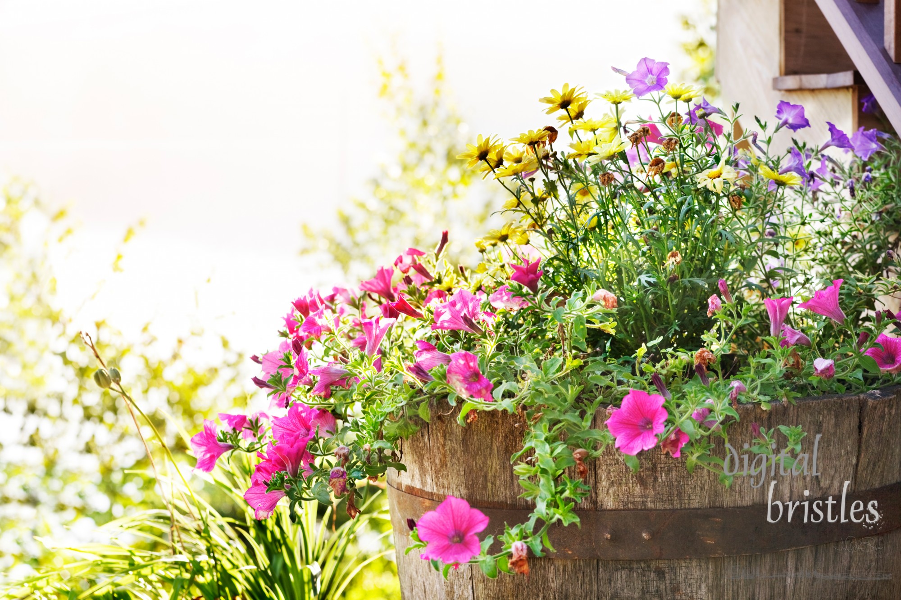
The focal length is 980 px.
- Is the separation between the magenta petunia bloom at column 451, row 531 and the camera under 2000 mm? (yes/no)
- yes
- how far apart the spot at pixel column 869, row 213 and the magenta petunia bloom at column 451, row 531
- about 687 mm
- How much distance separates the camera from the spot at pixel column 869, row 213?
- about 1223 mm
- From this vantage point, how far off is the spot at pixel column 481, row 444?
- about 989 mm
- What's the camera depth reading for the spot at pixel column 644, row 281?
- about 996 mm
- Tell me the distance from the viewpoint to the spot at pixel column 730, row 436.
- about 951 mm
